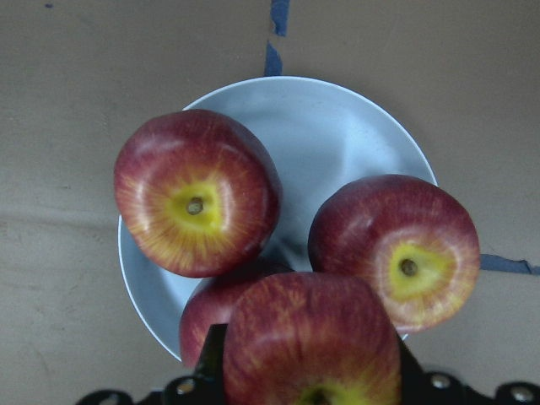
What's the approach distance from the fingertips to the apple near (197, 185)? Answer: Roughly 8 millimeters ahead of the tips.
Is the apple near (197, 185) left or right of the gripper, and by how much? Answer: It's 43 millimeters left.
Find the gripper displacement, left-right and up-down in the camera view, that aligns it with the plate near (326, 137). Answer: The move is 19 millimeters right and 90 millimeters up.
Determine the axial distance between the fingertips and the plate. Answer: Approx. 73 millimeters.
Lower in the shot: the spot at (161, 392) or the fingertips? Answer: The spot at (161, 392) is lower in the shot.
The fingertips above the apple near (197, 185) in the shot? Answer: No.
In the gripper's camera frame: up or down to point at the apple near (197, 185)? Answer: Up from the camera's view.
